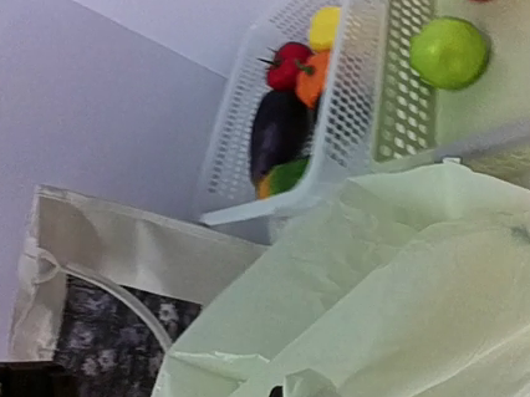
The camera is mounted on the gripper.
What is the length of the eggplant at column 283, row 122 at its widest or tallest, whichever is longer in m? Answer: 0.118 m
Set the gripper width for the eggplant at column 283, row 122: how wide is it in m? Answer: 0.072 m
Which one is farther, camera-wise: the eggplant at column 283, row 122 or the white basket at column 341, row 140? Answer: the eggplant
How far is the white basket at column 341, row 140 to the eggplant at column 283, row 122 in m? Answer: 0.175 m
